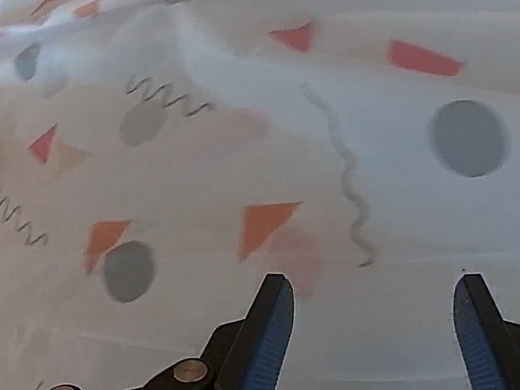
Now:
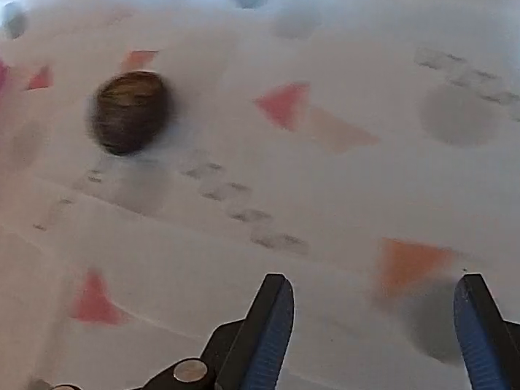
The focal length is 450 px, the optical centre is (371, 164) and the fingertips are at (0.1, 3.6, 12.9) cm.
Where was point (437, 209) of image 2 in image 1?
[124, 195]
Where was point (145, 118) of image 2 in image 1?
out of view
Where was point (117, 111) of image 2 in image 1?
out of view
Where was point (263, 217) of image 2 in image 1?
[30, 226]
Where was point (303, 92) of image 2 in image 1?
[54, 133]
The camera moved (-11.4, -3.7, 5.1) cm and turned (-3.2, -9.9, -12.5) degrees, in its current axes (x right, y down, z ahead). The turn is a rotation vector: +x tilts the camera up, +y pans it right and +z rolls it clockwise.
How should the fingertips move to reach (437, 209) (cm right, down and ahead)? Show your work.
Match in image 1: (124, 195)
Lens distortion: too large to triangulate
Depth by eye: about 17.1 cm
Right of the camera = (x - centre x) * depth / focal length = (437 - 371) * 17.1 / 450 = 2.5 cm
Down from the camera = (y - centre y) * depth / focal length = (209 - 164) * 17.1 / 450 = 1.7 cm
From the fingertips = (right, down, depth) - fingertips = (2.5, 1.7, 17.1) - (0.1, 3.6, 12.9) = (2.4, -1.9, 4.2) cm
Between the fingers? no
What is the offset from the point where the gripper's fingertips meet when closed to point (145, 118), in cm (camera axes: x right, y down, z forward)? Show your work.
Match in image 1: out of view, so can't triangulate
Depth by eye: about 19.0 cm
Right of the camera: about -10.6 cm
Down from the camera: about -2.2 cm
From the fingertips = (right, down, depth) - fingertips = (-10.6, -2.2, 19.0) - (0.1, 3.6, 12.9) = (-10.7, -5.8, 6.1) cm
Between the fingers? no
